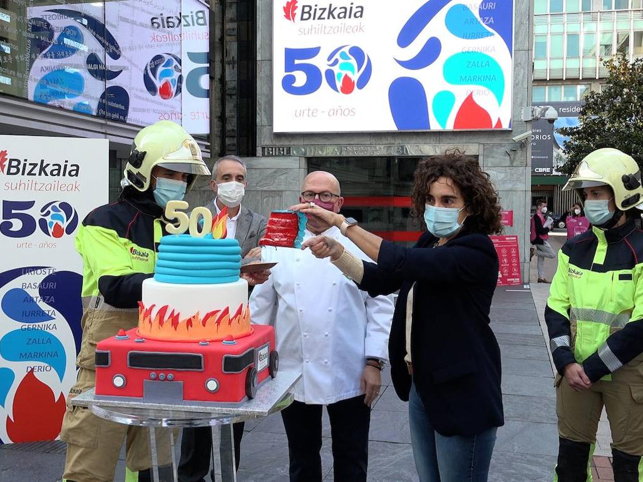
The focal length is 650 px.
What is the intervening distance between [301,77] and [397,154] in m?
3.04

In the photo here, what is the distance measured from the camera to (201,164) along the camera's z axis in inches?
119

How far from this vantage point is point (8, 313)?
514 centimetres

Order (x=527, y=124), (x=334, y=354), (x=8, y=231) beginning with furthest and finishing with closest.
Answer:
(x=527, y=124) → (x=8, y=231) → (x=334, y=354)

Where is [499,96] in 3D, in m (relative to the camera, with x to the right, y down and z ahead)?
(4.16, -3.38, 15.15)

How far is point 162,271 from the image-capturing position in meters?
2.44

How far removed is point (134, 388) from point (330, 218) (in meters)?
0.99

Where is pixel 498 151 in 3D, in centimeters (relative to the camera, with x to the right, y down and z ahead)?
(418, -211, 1540)

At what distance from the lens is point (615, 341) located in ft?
11.0

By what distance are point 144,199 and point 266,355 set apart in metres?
1.04

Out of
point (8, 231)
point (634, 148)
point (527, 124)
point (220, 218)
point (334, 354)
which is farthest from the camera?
point (634, 148)

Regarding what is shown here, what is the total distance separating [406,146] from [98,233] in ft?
44.2

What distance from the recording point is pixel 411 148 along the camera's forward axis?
15.8 meters

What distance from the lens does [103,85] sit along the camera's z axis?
11236 mm

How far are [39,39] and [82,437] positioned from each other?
818 centimetres

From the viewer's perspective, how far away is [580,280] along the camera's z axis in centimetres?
363

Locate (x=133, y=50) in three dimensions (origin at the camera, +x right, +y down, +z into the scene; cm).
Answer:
(-356, -361, 1221)

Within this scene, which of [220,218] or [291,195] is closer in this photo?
[220,218]

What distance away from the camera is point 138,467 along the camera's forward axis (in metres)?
3.33

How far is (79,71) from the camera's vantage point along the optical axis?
10.5 meters

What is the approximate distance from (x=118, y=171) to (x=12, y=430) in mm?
9082

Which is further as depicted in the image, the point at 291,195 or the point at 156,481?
the point at 291,195

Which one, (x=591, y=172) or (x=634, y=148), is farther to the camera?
(x=634, y=148)
